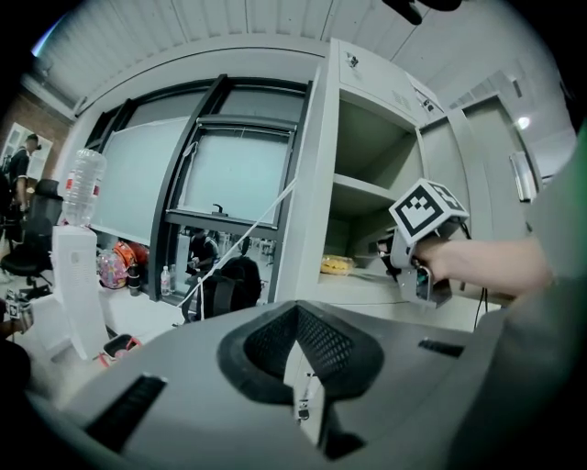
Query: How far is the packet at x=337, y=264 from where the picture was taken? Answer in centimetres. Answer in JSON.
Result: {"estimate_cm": 28.8}
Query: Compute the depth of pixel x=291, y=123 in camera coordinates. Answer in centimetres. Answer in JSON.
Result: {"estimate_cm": 90.6}
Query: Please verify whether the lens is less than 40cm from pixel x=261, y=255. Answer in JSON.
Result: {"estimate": false}
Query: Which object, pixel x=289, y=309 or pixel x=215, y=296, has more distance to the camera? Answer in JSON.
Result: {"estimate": "pixel x=215, y=296"}
